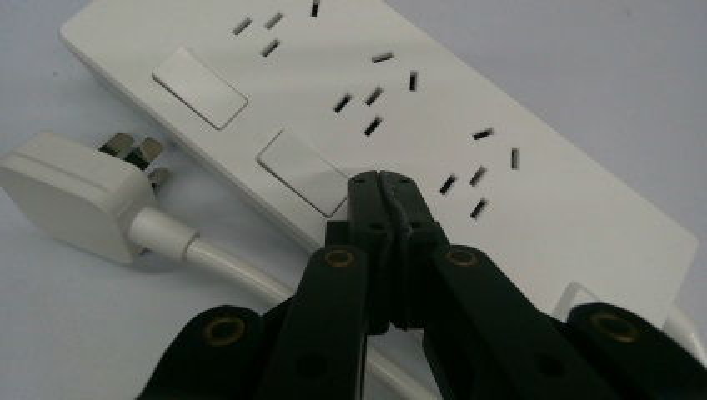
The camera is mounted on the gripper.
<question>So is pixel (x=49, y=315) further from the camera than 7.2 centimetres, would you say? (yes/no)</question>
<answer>yes</answer>
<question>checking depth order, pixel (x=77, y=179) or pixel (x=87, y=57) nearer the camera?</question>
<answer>pixel (x=77, y=179)</answer>
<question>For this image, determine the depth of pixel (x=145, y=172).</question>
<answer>approx. 13.0 centimetres</answer>
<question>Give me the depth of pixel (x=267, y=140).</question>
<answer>approx. 11.3 centimetres</answer>
